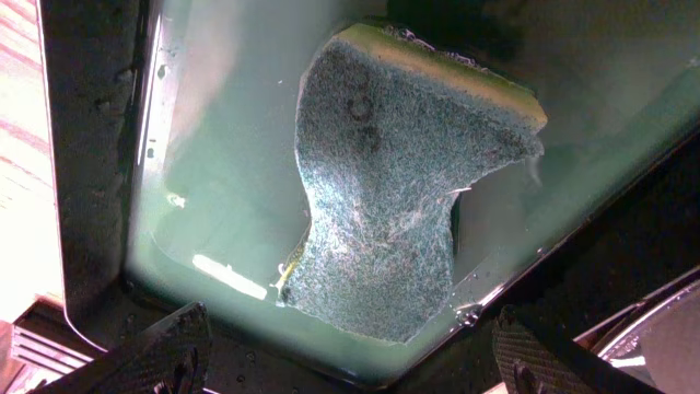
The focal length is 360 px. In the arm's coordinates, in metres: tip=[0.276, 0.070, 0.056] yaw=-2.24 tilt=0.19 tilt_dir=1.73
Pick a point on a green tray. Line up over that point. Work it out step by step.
Green tray: at (220, 164)
Where the gripper would land: (361, 248)
Error right in the picture ≈ -0.065 m
Error up in the picture ≈ 0.008 m
Picture right, in the arm's axes = (cos(yaw), sin(yaw)) = (cos(-2.24), sin(-2.24)) = (-0.620, -0.784)
Picture up, in the arm's axes = (-sin(yaw), cos(yaw)) = (0.784, -0.620)
Move = error right × picture right + error up × picture up = -0.065 × (-0.620, -0.784) + 0.008 × (0.784, -0.620) = (0.047, 0.046) m
Target = tip + move = (0.276, 0.070) + (0.047, 0.046) = (0.323, 0.116) m
Length of the move = √(0.047² + 0.046²) = 0.066 m
Lined up before the move (within 0.02 m)? 0.066 ≥ 0.02, so no
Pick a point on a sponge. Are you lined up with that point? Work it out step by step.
Sponge: at (383, 197)
Where the gripper would land: (361, 248)
Error right in the picture ≈ 0.005 m
Error up in the picture ≈ 0.022 m
Picture right, in the arm's axes = (cos(yaw), sin(yaw)) = (cos(-2.24), sin(-2.24)) = (-0.620, -0.784)
Picture up, in the arm's axes = (-sin(yaw), cos(yaw)) = (0.784, -0.620)
Move = error right × picture right + error up × picture up = 0.005 × (-0.620, -0.784) + 0.022 × (0.784, -0.620) = (0.014, -0.018) m
Target = tip + move = (0.276, 0.070) + (0.014, -0.018) = (0.290, 0.052) m
Length of the move = √(0.014² + (-0.018)²) = 0.023 m
Lined up (within 0.02 m)? 0.023 ≥ 0.02, so no
